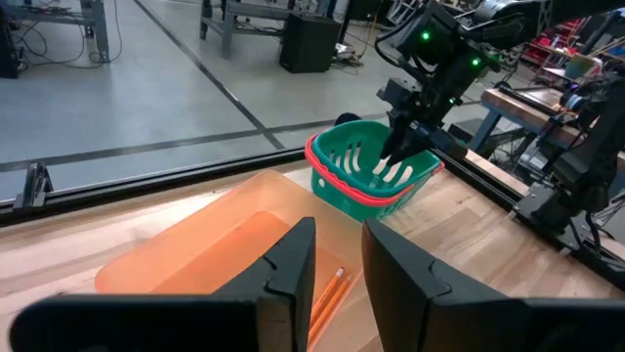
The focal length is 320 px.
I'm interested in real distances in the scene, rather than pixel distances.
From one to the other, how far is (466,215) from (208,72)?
9.702 feet

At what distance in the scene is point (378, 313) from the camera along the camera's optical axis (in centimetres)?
8.7

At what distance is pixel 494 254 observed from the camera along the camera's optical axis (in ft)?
1.76

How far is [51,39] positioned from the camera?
2716mm

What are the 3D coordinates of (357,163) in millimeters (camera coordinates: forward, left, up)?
(638, -87, 30)

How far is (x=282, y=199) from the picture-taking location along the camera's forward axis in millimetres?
456

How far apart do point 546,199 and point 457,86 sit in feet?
1.28

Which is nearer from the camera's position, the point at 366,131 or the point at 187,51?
the point at 366,131

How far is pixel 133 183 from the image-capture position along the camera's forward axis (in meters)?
0.43

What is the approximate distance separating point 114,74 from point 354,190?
9.274 feet

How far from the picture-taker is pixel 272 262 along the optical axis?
0.240ft

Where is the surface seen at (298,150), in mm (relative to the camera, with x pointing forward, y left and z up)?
(610, 31, 55)

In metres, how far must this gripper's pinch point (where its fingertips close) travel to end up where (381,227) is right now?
0.02

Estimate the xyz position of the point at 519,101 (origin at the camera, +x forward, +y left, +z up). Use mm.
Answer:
(1600, -1044, 395)

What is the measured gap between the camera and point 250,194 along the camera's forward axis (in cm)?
43.5

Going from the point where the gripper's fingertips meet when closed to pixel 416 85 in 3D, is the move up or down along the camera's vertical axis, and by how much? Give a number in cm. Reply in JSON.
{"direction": "up", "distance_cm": 15.2}

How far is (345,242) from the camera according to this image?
425mm

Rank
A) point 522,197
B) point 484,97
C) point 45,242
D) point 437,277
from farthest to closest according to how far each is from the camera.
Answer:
1. point 484,97
2. point 522,197
3. point 45,242
4. point 437,277

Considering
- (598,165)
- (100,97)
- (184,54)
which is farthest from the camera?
(184,54)

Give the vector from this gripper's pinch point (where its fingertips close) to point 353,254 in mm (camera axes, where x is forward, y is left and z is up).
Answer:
(314, -41, -82)

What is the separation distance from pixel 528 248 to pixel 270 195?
483 mm

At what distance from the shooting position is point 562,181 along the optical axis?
0.59m

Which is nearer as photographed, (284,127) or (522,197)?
(522,197)

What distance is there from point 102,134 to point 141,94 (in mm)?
612

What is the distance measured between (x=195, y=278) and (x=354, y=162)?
0.38 metres

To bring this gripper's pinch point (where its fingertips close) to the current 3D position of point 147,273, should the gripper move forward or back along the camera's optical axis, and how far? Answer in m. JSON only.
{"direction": "forward", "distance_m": 0.212}

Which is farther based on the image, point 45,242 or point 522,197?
point 522,197
